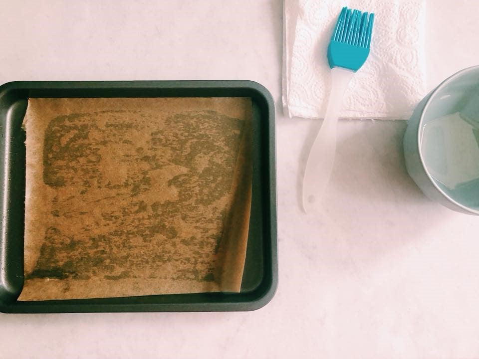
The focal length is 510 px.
What does the teal silicone brush head measure lengthwise?
50 millimeters
The clear brush handle at x=325, y=144 is how far from the parchment paper at x=136, y=195?
168 millimeters
In this image, is the parchment paper narrower than 270 millimeters? Yes or no?
yes
Check the length of the clear brush handle.
129 millimeters
Is the teal silicone brush head small enough across to fit a 20 millimeters opening? Yes or no?
no
The clear brush handle — how wide is it in reality?
18 millimeters
